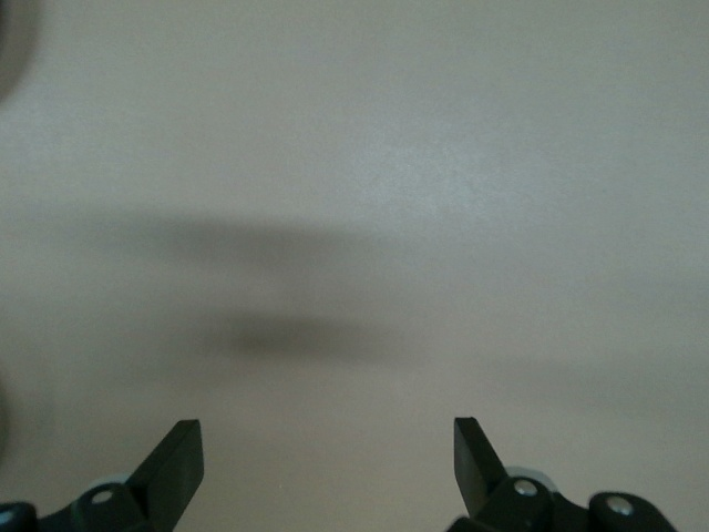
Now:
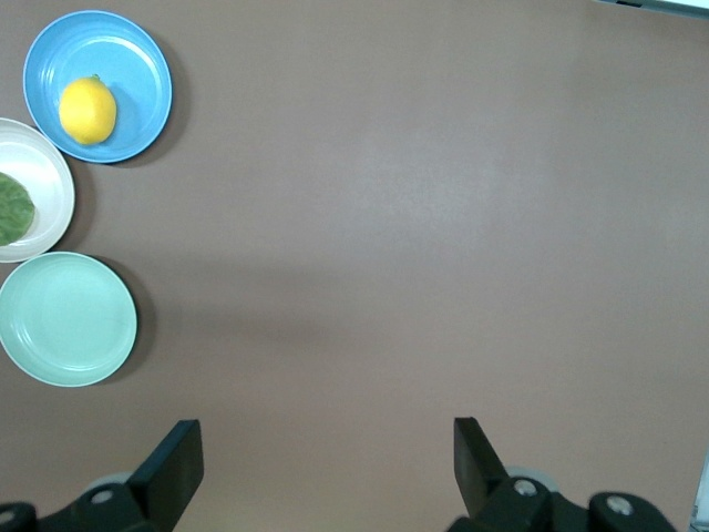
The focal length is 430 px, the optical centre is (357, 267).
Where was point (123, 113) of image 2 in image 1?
out of view
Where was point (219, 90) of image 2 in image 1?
out of view
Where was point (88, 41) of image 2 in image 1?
out of view
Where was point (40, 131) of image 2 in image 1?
out of view
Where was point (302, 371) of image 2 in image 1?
[269, 493]
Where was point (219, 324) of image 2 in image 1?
[119, 413]
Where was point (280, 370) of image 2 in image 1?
[230, 491]
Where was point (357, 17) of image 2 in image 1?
out of view
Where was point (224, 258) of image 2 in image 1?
[120, 299]
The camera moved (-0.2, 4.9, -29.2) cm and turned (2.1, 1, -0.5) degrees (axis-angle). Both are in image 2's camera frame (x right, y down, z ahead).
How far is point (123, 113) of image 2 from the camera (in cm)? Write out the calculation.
Match in image 1: out of view, so can't triangulate
Depth ≈ 60.3 cm
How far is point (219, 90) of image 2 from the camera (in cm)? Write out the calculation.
Match in image 1: out of view, so can't triangulate
Depth ≈ 60.3 cm
